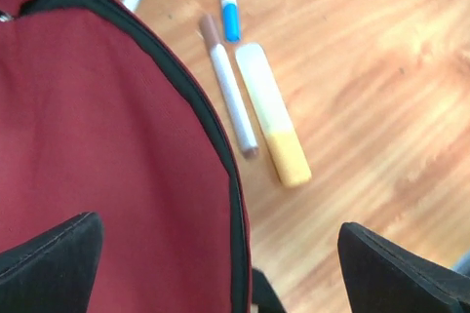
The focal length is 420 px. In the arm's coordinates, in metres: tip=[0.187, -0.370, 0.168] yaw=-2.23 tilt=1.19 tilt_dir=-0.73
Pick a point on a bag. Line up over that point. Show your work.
Bag: at (6, 114)
Spot straight below the gripper: (180, 268)
Gap right in the picture ≈ -0.108 m
Gap up in the picture ≈ 0.074 m
Picture right, in the arm's axes = (cos(yaw), sin(yaw)) = (cos(-2.23), sin(-2.23)) = (-0.612, -0.790)
Picture up, in the arm's axes = (-sin(yaw), cos(yaw)) = (0.790, -0.612)
Move = gap right × picture right + gap up × picture up = -0.108 × (-0.612, -0.790) + 0.074 × (0.790, -0.612) = (0.125, 0.040) m
Goal = tip + move = (0.187, -0.370) + (0.125, 0.040) = (0.312, -0.330) m
Distance to move = √(0.125² + 0.040²) = 0.131 m
Already lined up (within 0.02 m)? 0.131 ≥ 0.02, so no
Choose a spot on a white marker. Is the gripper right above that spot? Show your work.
White marker: at (244, 134)
Spot straight below the gripper: (180, 268)
Gap right in the picture ≈ 0.043 m
Gap up in the picture ≈ 0.100 m
Picture right, in the arm's axes = (cos(yaw), sin(yaw)) = (cos(-2.23), sin(-2.23)) = (-0.612, -0.790)
Picture up, in the arm's axes = (-sin(yaw), cos(yaw)) = (0.790, -0.612)
Move = gap right × picture right + gap up × picture up = 0.043 × (-0.612, -0.790) + 0.100 × (0.790, -0.612) = (0.053, -0.095) m
Goal = tip + move = (0.187, -0.370) + (0.053, -0.095) = (0.240, -0.465) m
Distance to move = √(0.053² + (-0.095)²) = 0.109 m
Lined up (within 0.02 m)? 0.109 ≥ 0.02, so no
